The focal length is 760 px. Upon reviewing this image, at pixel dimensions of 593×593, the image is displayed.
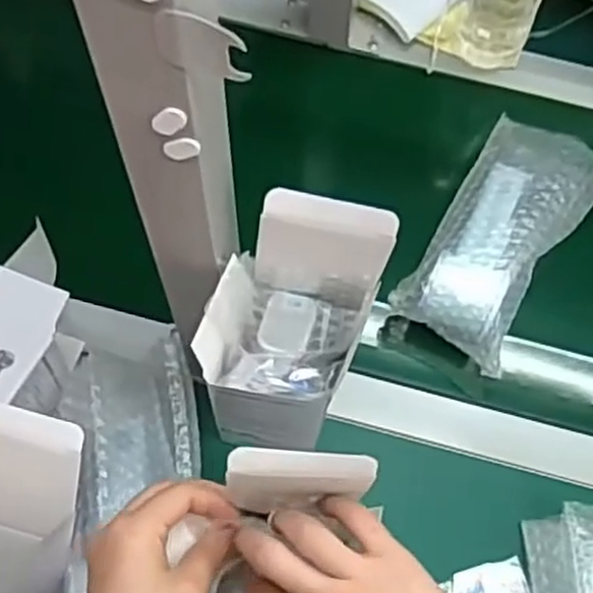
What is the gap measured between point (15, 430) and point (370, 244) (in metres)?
0.220

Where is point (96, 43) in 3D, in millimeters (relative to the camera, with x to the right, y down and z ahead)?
(-72, -87, 294)

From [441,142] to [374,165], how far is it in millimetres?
82

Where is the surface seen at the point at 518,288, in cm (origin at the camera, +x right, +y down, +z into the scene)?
(17.2, -0.2, 60.1)

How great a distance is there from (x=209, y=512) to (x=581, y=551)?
0.280 metres

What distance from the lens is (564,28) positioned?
759 millimetres

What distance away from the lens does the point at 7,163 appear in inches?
47.27

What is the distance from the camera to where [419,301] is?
592mm

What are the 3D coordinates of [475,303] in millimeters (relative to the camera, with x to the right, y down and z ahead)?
(134, 9, 576)

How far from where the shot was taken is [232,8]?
0.781m

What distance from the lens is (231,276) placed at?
0.426 m

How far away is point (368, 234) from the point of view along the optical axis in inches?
15.75

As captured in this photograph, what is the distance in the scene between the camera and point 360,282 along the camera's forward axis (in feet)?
1.418

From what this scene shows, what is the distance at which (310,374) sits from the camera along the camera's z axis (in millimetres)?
435

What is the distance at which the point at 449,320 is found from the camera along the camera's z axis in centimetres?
59.2

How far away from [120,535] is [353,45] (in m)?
0.547
